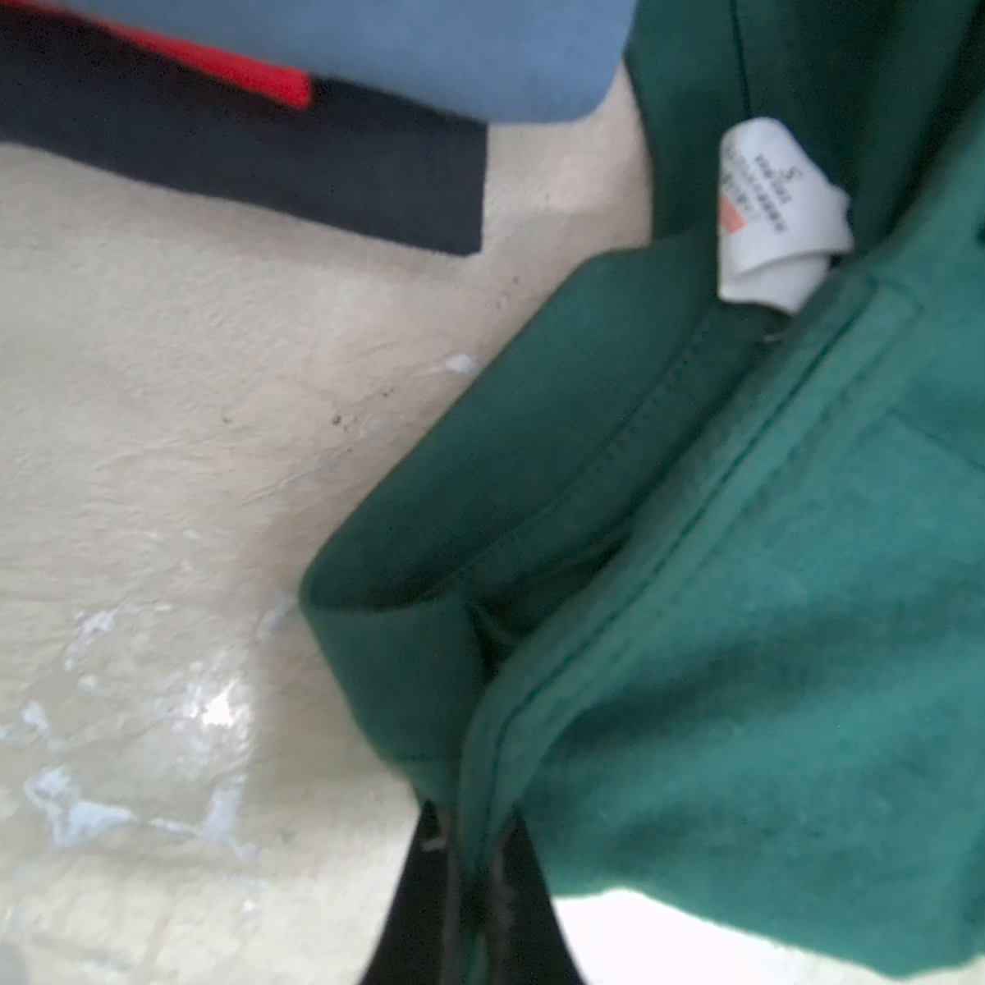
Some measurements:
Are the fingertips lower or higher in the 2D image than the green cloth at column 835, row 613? lower
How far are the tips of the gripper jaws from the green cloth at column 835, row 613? 2.7 in
